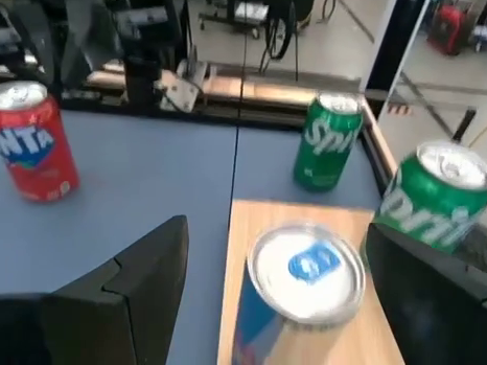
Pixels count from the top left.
### Taking the top-left corner as the origin, which would have the maximum y pixel coordinate, the blue-and-silver Red Bull can @ (302, 290) or the green can @ (334, 119)?
The blue-and-silver Red Bull can

### If an object at the centre and the green can @ (334, 119) were listed from left to right, would the green can @ (334, 119) be listed after or before the centre object?
After

### Relative to the green can @ (334, 119), is steering to the right a move toward or away from it?
Toward

### Making a collage where they overlap and the real depth order is kept, which of the green can @ (334, 119) or the blue-and-silver Red Bull can @ (302, 290) goes behind?
The green can

